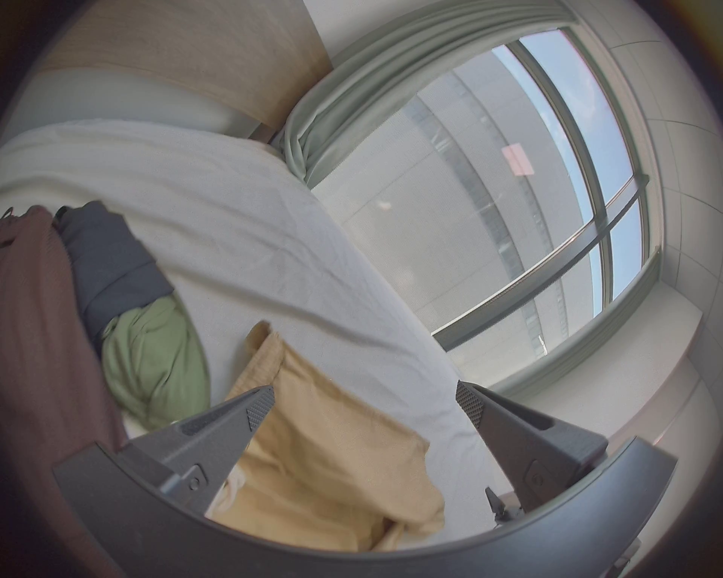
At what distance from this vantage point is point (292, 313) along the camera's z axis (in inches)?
12.99

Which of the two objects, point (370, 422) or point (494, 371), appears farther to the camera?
point (494, 371)

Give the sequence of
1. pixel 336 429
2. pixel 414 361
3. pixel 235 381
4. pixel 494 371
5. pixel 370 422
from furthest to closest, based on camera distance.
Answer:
pixel 494 371 > pixel 414 361 > pixel 370 422 > pixel 336 429 > pixel 235 381

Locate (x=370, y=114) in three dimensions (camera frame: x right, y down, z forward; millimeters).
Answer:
(39, -755, 669)

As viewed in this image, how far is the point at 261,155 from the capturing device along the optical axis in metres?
0.60

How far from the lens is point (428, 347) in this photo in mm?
951

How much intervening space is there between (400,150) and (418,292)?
0.85m

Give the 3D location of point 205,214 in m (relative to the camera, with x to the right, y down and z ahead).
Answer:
(-0.271, -0.130, 0.270)

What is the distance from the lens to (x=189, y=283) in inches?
7.78

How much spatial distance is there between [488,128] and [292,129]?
3.389ft

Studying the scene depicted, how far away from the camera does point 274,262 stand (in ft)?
1.20

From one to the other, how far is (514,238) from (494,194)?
31.7 centimetres

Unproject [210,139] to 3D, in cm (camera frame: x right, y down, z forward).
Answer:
(-43.4, -43.1, 38.3)

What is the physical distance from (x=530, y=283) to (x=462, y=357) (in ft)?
2.37

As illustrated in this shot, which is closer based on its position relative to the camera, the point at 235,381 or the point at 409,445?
the point at 235,381

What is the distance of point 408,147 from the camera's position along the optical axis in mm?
878

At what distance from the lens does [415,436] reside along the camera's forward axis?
380 mm

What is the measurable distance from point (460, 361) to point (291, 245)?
57.19 inches

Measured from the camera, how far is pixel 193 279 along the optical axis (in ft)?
0.67

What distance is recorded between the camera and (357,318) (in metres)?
0.52

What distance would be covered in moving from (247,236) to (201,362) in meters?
0.27

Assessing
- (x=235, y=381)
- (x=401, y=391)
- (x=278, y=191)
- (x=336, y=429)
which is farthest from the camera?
(x=278, y=191)
